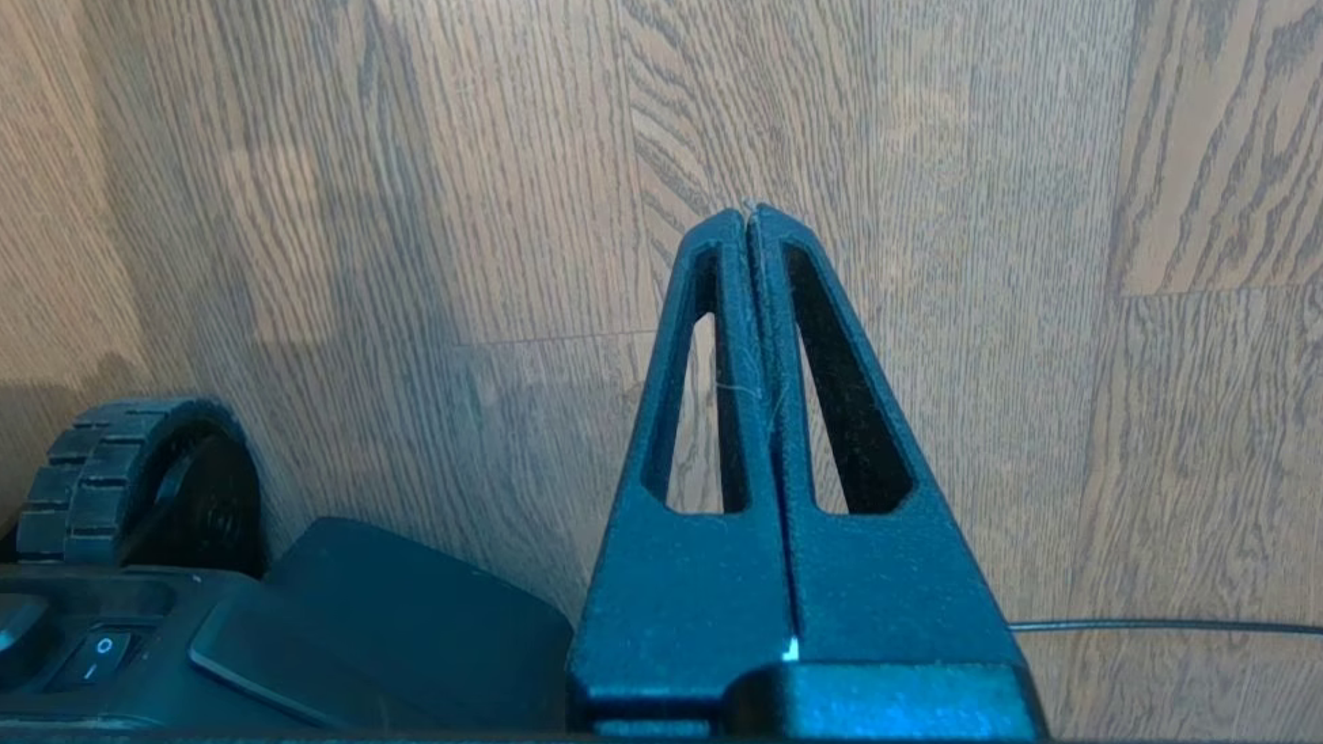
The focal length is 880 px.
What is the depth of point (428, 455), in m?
0.549
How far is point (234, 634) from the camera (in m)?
0.349
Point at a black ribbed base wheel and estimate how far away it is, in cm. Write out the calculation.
Location: (146, 497)
Edges: (37, 476), (258, 488)
Span in the image = sqrt((258 - 37)^2 + (488 - 476)^2) = 221 px
Physical span: about 12.3 cm
Distance from the camera = focal length * physical span / span in the image = 880 * 12.3 / 221 = 49.0 cm
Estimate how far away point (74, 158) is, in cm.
47.6
